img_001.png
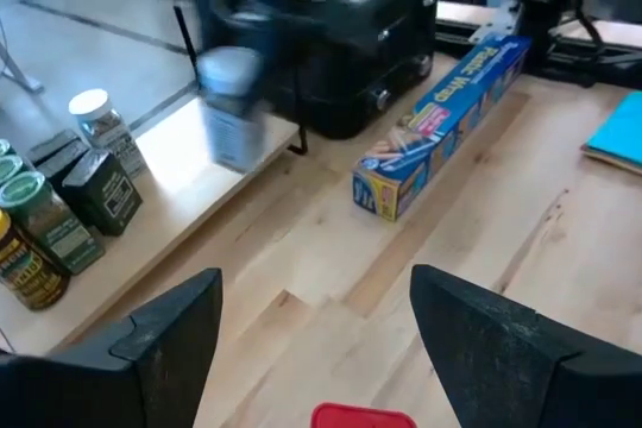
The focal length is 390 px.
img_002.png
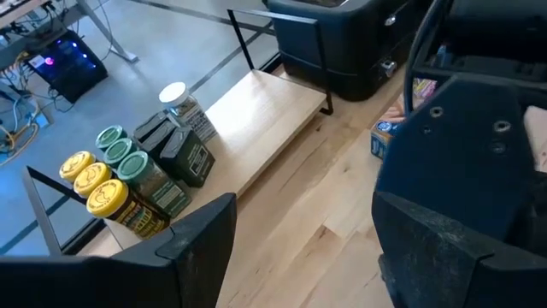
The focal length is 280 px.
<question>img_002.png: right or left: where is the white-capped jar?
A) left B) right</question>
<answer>A) left</answer>
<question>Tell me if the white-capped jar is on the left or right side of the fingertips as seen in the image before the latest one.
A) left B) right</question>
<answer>A) left</answer>
